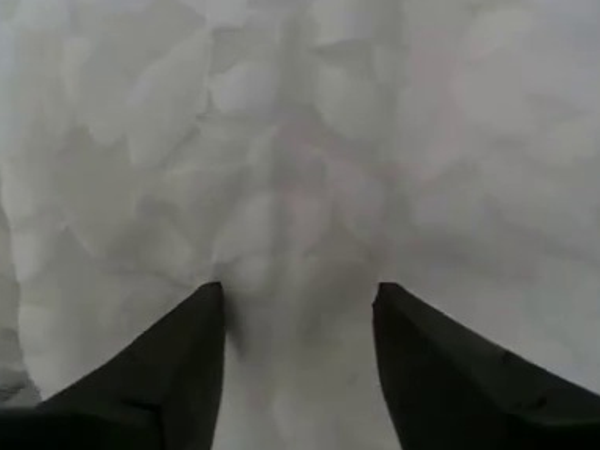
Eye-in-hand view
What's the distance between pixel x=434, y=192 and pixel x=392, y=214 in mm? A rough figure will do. Straight line: 12 millimeters.
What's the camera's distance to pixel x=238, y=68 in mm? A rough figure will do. It's 129 millimeters away.
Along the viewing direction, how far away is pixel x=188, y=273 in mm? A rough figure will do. I'd say 141 millimeters.
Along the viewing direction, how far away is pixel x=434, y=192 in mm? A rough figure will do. Somewhere near 129 millimeters.
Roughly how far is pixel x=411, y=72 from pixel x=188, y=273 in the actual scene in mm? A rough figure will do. It's about 79 millimeters.
